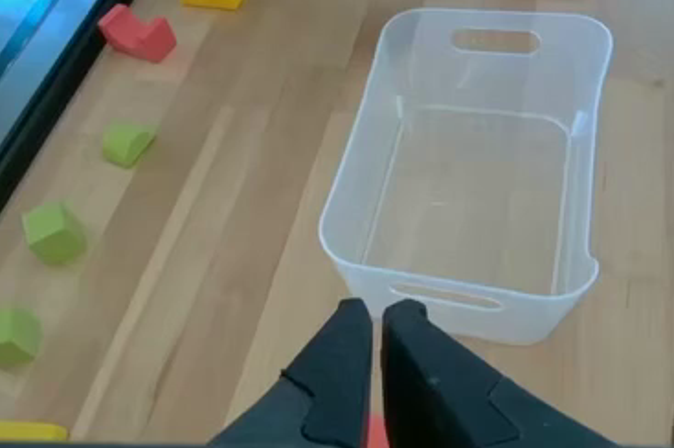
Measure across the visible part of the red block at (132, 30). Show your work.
True span ≈ 7.2 cm
Opposite edges: (100, 20), (175, 45)
Span in the image = √((175 − 100)² + (45 − 20)²) = 79 px
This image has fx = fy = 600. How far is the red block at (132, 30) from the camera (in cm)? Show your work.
Distance = focal length × true span / span in the image = 600 × 7.2 / 79 = 54.7 cm
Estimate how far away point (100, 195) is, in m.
0.466
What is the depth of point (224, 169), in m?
0.459
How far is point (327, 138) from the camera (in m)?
0.458
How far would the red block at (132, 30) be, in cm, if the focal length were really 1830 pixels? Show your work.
Distance = focal length × true span / span in the image = 1830 × 7.2 / 79 = 166.8 cm
